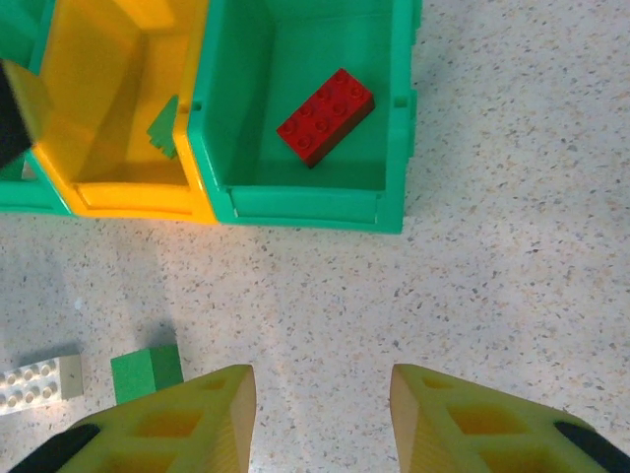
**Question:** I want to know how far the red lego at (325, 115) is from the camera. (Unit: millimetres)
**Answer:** 260 mm

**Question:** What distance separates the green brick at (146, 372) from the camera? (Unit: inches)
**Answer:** 9.9 in

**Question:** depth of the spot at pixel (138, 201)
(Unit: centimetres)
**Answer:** 26.6 cm

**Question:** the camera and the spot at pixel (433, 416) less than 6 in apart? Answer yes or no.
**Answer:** Yes

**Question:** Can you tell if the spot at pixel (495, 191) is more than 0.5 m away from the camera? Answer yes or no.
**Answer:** No

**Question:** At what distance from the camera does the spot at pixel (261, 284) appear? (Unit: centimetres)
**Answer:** 27.5 cm

